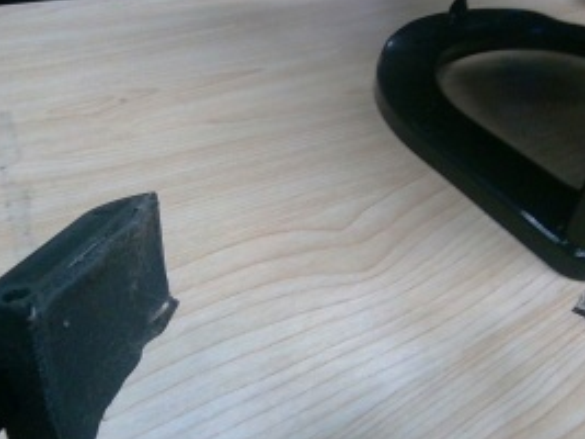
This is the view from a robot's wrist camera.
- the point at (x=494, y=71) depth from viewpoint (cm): 33.0
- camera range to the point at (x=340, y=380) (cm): 15.6
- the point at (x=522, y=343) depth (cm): 16.4
